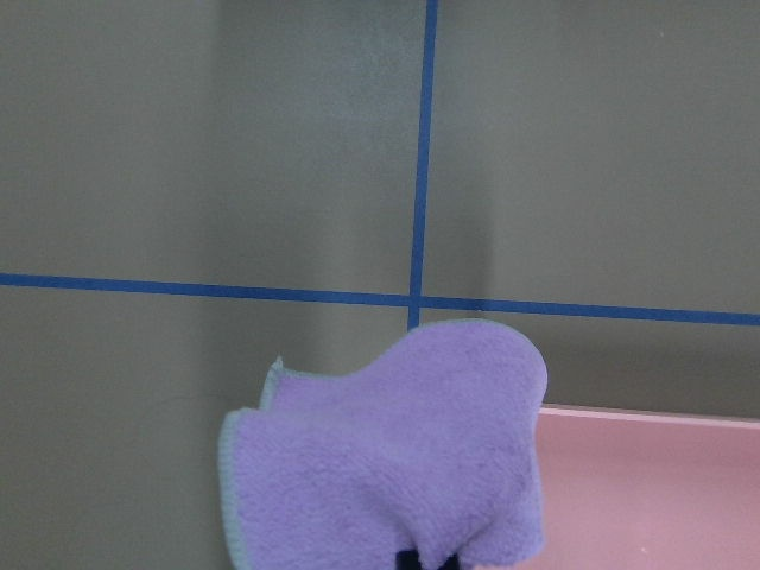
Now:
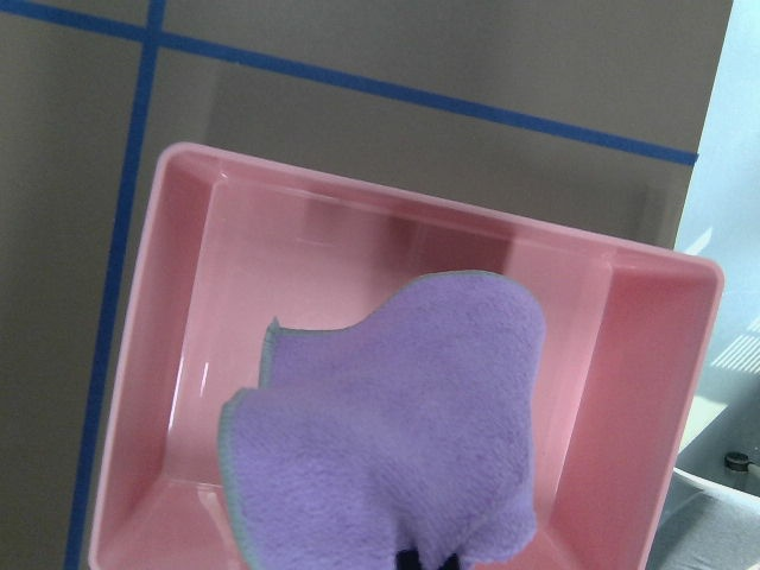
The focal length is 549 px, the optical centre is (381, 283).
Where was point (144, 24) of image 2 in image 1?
[408, 293]
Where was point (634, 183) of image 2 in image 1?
out of view
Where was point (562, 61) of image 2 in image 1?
[734, 265]
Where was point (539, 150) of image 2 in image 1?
[731, 339]
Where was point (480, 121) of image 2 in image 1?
[676, 323]
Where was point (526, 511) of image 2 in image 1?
moved
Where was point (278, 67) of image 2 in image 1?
[510, 307]
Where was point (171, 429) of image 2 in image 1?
out of view
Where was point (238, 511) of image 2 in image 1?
moved
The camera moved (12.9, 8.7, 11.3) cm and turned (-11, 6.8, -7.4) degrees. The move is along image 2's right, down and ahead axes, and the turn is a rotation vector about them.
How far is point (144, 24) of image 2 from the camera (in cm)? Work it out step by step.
In image 1: (408, 293)
Lens distortion: small
Corrected for the turn = (408, 293) rotated by (11, -6.8, 7.4) degrees = (348, 186)
Parallax in x = 348 - 144 = 204 px
Pixels from centre = 348 - 381 = -33 px
Depth = (focal length * move right - pixels from centre * move ahead) / parallax = (549 * 12.9 - (-33) * 11.3) / 204 = (7082.1 - (-372.9)) / 204 = 7455 / 204 = 36.5 cm
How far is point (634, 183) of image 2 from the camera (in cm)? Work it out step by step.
In image 1: out of view, so can't triangulate
Depth ≈ 41.8 cm
